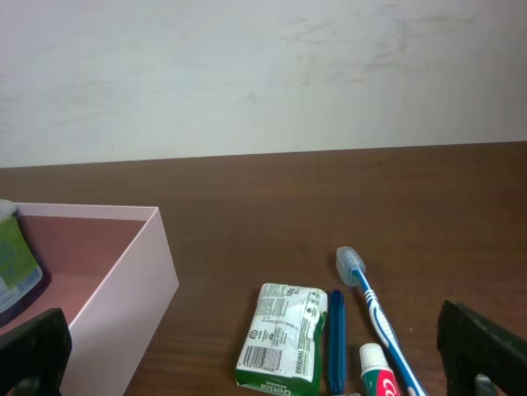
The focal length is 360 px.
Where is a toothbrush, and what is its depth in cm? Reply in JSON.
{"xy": [350, 264], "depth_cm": 32.5}
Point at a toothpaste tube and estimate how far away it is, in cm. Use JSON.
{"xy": [378, 374], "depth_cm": 22.9}
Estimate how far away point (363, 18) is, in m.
0.505
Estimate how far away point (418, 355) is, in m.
0.263
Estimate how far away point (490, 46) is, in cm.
50.4
